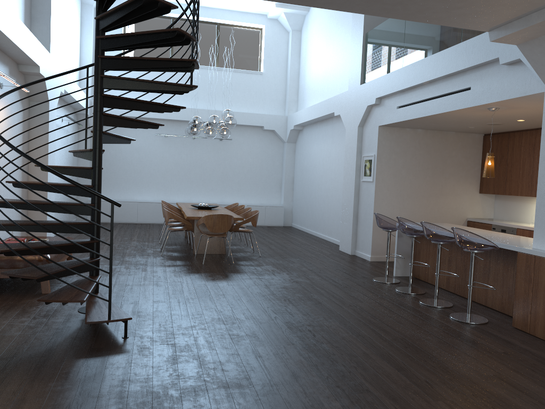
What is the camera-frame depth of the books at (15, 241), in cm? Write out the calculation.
Opposite edges: (4, 240), (26, 240)
Physical size across the line of sight ≈ 29.7 cm
Size in the image = 26 − 4 = 22 px
Focal length ≈ 470 px
Depth = focal length × physical size / size in the image = 470 × 29.7 / 22 = 634.5 cm
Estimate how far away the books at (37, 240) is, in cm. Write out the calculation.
Opposite edges: (28, 240), (48, 239)
Physical size across the line of sight ≈ 27.3 cm
Size in the image = √((48 − 28)² + (240 − 239)²) = 20 px
Depth = focal length × physical size / size in the image = 470 × 27.3 / 20 = 641.5 cm
